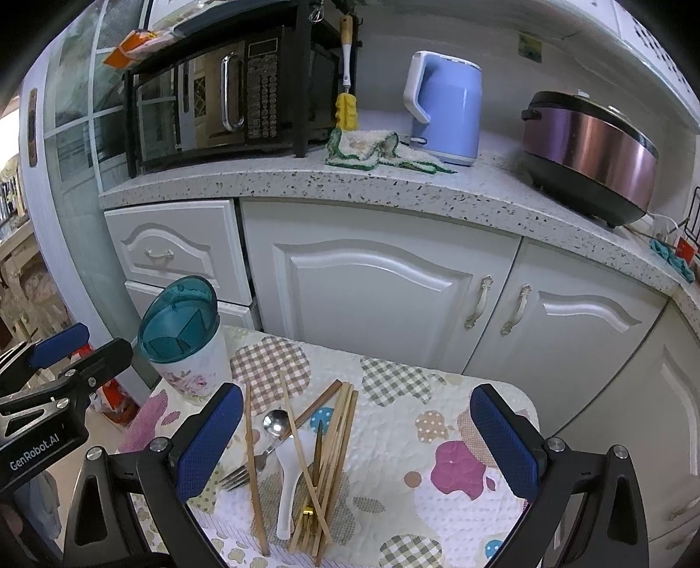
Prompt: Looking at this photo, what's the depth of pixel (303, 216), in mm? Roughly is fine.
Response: Maybe 383 millimetres.

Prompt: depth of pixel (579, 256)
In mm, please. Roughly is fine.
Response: Estimated at 302 millimetres.

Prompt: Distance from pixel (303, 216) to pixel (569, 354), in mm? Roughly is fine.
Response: About 577 millimetres, straight-line.

